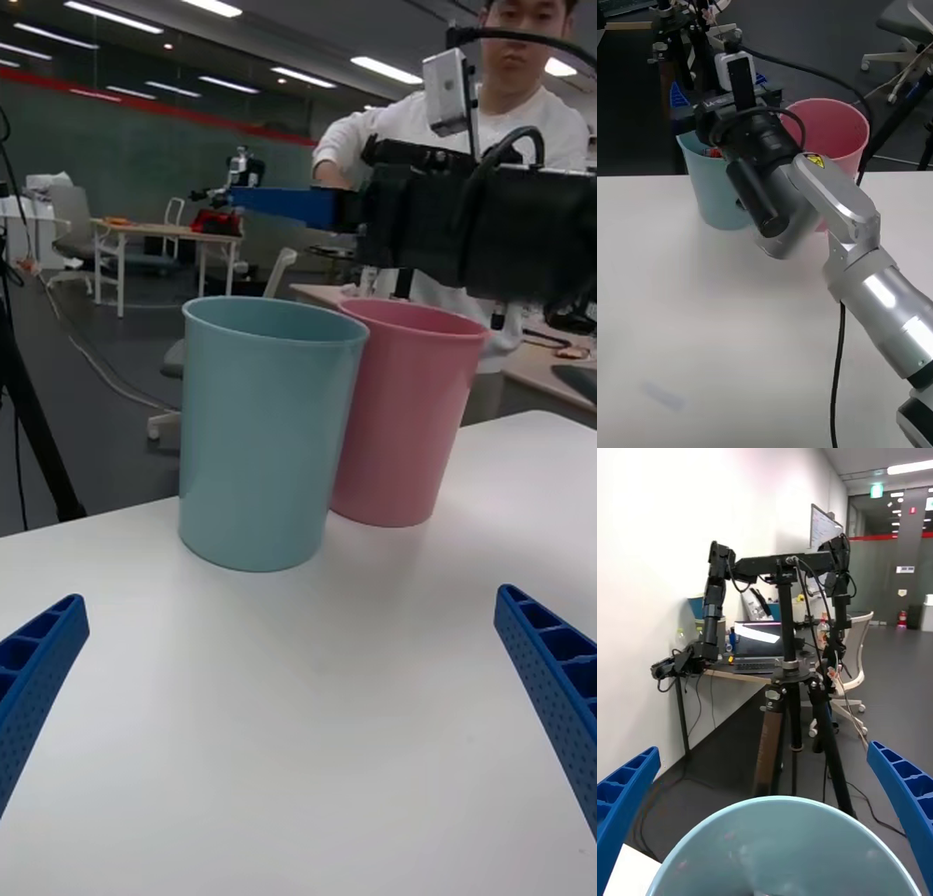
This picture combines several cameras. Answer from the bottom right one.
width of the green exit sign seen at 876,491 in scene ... 24.5 centimeters
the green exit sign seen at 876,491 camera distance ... 528.0 centimeters
